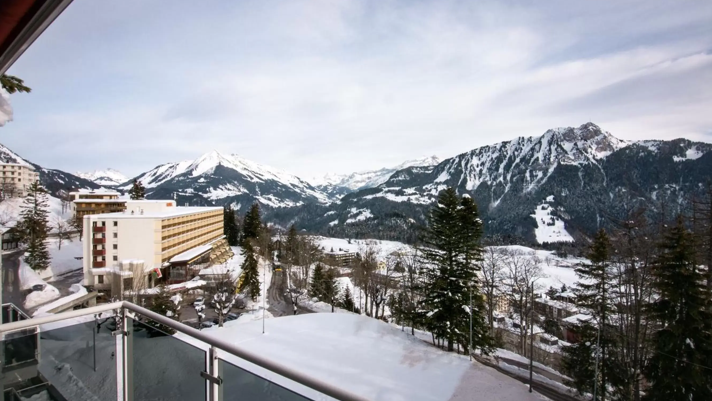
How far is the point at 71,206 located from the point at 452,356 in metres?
70.5

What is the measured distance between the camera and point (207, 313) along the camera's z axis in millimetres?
27127

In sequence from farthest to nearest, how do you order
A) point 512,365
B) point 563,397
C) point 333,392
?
point 512,365 > point 563,397 > point 333,392

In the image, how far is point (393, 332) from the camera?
67.7 ft

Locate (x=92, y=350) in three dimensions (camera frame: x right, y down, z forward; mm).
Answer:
(-2074, 1177, 2786)

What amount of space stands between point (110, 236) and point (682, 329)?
36.1 meters

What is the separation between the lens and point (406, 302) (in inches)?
1147

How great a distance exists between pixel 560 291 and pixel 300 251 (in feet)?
82.5

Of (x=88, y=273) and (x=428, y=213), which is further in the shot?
(x=88, y=273)

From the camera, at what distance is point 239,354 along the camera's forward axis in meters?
1.64

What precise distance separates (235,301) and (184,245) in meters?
11.9

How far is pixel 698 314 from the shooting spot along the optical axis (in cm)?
985

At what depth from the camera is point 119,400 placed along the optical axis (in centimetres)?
259

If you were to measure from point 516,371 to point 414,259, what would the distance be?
10436mm

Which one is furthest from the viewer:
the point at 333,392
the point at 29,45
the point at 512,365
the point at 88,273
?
the point at 88,273

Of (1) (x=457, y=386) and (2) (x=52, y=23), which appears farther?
(1) (x=457, y=386)

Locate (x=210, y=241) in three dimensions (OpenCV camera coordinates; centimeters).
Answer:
(-1946, 544, 4675)

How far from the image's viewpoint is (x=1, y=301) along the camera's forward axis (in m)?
4.64

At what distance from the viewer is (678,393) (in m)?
10.1

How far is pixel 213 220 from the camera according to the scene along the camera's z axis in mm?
48338

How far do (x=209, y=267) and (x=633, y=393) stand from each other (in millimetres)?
34575

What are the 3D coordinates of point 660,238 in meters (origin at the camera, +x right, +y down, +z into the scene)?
(9.95, 1.24, 11.13)

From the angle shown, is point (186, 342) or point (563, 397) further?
point (563, 397)
